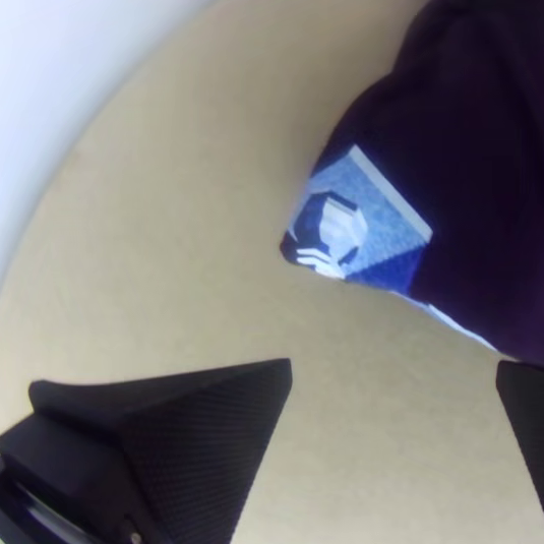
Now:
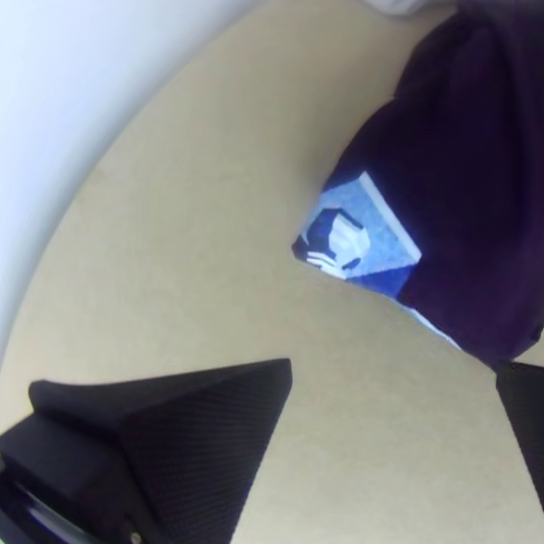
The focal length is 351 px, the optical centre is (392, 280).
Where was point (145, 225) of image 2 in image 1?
[128, 218]
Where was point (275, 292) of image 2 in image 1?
[263, 287]
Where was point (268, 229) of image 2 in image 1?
[256, 218]
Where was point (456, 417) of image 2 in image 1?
[462, 421]
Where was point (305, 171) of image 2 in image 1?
[293, 158]
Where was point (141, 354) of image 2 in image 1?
[126, 356]
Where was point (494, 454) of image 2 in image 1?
[503, 459]
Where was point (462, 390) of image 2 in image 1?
[468, 392]
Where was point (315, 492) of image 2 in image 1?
[311, 503]
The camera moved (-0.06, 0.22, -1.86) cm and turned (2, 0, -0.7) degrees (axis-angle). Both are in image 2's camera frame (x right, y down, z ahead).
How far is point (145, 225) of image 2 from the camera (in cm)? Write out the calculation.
Match in image 1: (128, 218)
Lens distortion: too large to triangulate
Depth ≈ 21.5 cm
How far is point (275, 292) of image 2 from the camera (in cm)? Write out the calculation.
Match in image 1: (263, 287)
Lens distortion: too large to triangulate
Depth ≈ 20.3 cm
